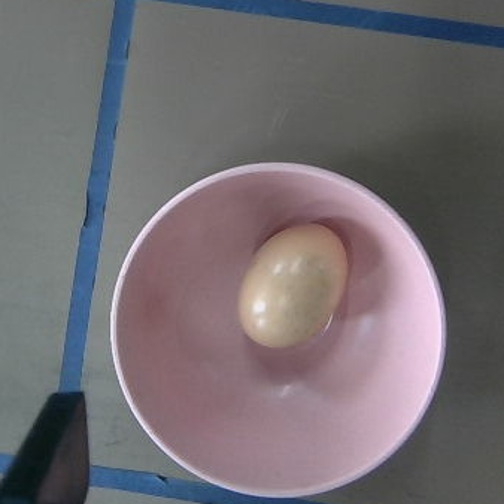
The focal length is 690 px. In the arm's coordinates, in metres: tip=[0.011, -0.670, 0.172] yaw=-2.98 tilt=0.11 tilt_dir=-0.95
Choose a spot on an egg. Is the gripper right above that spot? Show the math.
Egg: pixel (297, 276)
Where the gripper would land: (284, 290)
Offset right in the picture ~ 0.006 m
Offset up in the picture ~ 0.006 m
Picture right, in the arm's axes = (cos(yaw), sin(yaw)) = (cos(-2.98), sin(-2.98)) = (-0.987, -0.161)
Picture up, in the arm's axes = (-sin(yaw), cos(yaw)) = (0.161, -0.987)
Move = offset right * picture right + offset up * picture up = 0.006 * (-0.987, -0.161) + 0.006 * (0.161, -0.987) = (-0.005, -0.007) m
Target = tip + move = (0.011, -0.670) + (-0.005, -0.007) = (0.006, -0.677) m
Distance to move = sqrt((-0.005)**2 + (-0.007)**2) = 0.009 m
Lined up (within 0.02 m)? 0.009 < 0.02, so yes
